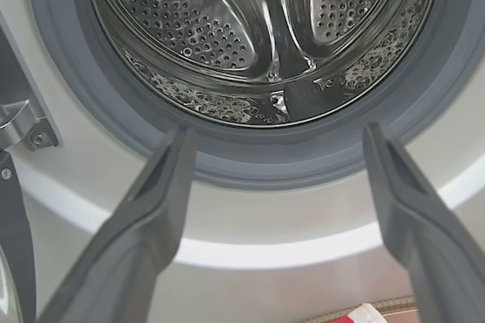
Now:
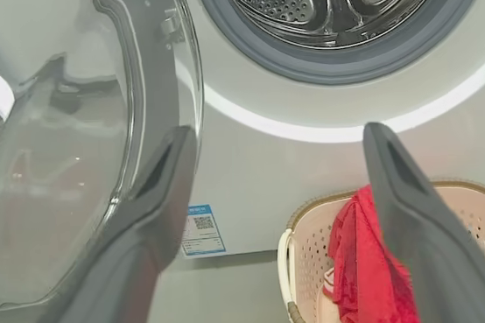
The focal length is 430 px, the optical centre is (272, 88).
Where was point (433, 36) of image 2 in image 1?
[419, 117]
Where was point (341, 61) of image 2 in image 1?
[292, 154]
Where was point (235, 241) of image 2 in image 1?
out of view
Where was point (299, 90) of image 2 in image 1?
[235, 201]
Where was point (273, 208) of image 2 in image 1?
out of view
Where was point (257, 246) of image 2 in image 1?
out of view
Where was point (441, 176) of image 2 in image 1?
hidden
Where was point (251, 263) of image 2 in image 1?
out of view
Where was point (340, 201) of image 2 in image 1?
out of view
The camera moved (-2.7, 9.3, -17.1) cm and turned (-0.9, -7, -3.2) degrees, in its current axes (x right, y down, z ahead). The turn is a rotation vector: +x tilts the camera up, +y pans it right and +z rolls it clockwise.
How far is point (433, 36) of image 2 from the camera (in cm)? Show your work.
Match in image 1: (419, 117)
Lens distortion: small
Without the rotation = (419, 117) rotated by (0.9, 7, 3.2) degrees = (479, 122)
Parallax in y = 122 - 36 = 86 px
Pixels from centre = 122 - 88 = 34 px
Depth = (focal length * move down - pixels from centre * move ahead) / parallax = (430 * 9.3 - 34 * (-17.1)) / 86 = (3999 - (-581.4)) / 86 = 4580.4 / 86 = 53.3 cm
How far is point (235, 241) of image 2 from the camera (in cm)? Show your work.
Match in image 1: out of view, so can't triangulate
Depth ≈ 65.5 cm
